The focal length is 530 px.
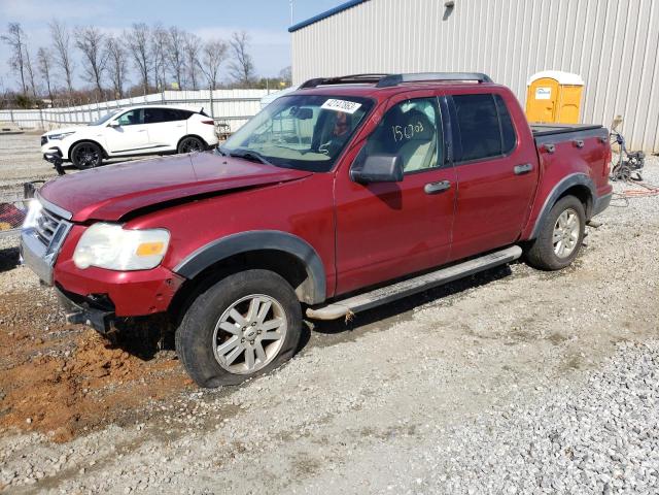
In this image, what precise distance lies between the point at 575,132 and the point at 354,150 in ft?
9.75

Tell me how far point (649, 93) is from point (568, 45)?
8.11 ft

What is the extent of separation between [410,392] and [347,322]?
1.11m

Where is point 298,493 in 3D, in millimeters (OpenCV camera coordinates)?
(-152, 1186, 2541)

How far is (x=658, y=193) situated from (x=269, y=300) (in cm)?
864

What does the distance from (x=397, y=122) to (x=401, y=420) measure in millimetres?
2115

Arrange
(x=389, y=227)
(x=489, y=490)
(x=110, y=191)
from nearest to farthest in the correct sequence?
1. (x=489, y=490)
2. (x=110, y=191)
3. (x=389, y=227)

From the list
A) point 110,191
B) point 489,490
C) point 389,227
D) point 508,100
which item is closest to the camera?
point 489,490

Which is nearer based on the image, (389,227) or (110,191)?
(110,191)

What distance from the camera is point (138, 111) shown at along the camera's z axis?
14875 millimetres

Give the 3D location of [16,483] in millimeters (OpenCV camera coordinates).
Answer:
(-1551, 1168, 2611)

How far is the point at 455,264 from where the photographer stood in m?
4.61

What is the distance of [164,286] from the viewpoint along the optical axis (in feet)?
9.71

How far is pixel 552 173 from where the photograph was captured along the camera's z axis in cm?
500

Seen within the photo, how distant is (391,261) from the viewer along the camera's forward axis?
3938mm

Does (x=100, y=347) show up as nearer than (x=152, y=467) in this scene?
No

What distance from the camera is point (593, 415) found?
309 cm

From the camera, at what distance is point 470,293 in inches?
199

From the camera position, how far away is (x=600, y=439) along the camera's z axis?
2.87m

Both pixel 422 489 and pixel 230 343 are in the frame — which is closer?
pixel 422 489

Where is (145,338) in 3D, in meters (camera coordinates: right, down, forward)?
(-1.40, 0.70, 4.02)

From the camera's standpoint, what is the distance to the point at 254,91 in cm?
2975

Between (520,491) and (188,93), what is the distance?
91.8 feet
